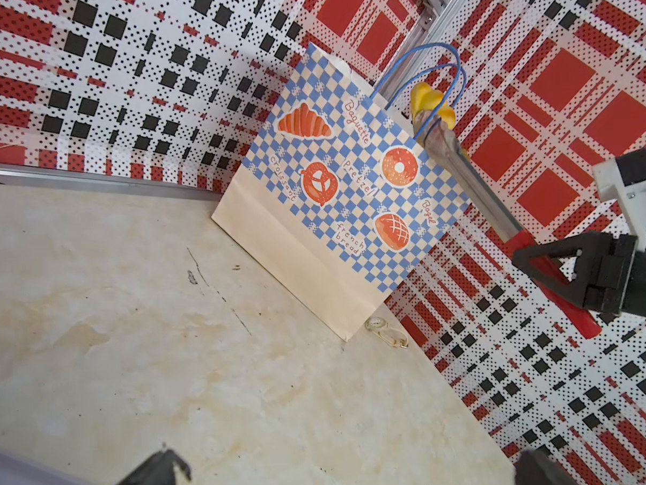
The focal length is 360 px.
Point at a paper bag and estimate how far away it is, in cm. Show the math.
Pixel: (342, 193)
Endpoints: (262, 127), (414, 265)
Size in pixels = sqrt((414 - 262)^2 + (265 - 127)^2) = 205 px
True size: about 26.3 cm
Distance = focal length * true size / size in pixels = 360 * 26.3 / 205 = 46.2 cm
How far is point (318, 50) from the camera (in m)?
0.42
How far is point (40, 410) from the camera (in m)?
0.27
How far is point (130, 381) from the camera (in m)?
0.33
